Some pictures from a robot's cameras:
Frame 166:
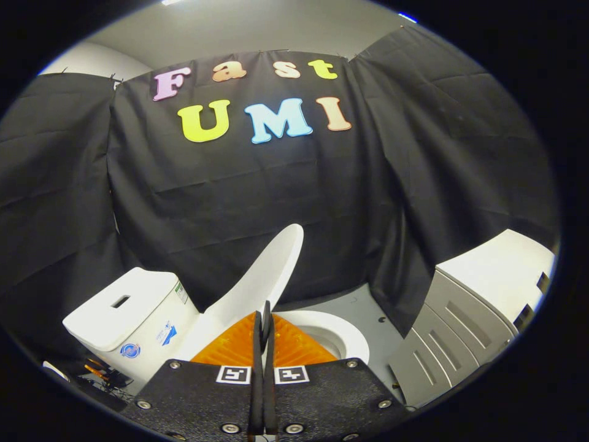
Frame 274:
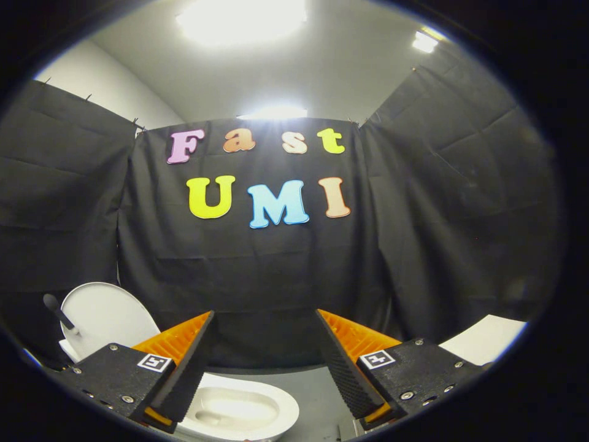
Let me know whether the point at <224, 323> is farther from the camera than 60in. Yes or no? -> no
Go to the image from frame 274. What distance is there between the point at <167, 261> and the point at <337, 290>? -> I'd say 40.6in.
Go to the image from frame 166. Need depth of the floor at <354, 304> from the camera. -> It's roughly 38.4in from the lens.
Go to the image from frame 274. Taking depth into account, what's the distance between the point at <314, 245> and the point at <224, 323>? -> Around 28.8in.
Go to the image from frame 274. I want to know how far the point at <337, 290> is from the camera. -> 42.9in, roughly.
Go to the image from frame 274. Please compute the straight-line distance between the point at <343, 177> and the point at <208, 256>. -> It's about 40.4in.
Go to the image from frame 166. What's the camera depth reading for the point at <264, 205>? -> 42.2in, roughly.
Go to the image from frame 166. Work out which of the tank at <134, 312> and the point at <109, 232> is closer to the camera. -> The tank at <134, 312>, it seems.
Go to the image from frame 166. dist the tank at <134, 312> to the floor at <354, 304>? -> It's about 39.8in.
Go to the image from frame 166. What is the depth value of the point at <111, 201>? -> Around 31.3in.
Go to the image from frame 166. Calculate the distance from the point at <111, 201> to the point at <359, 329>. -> Straight line: 59.7in.
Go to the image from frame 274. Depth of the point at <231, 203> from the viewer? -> Its depth is about 47.0in.
